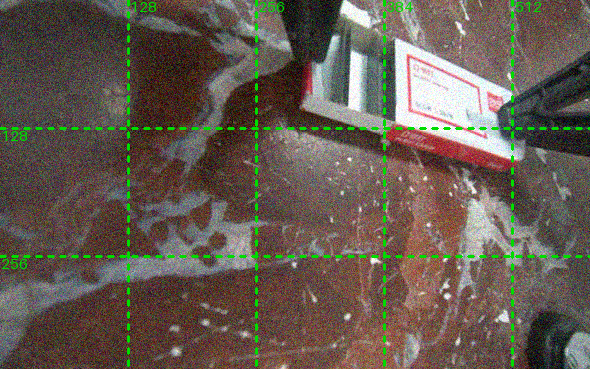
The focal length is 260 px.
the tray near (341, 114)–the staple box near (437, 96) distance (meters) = 0.046
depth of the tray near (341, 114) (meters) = 0.095
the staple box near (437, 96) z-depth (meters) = 0.107
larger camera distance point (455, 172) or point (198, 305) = point (455, 172)
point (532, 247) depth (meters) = 0.119
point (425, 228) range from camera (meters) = 0.103
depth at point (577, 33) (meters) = 0.194
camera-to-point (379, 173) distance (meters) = 0.103
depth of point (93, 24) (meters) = 0.086
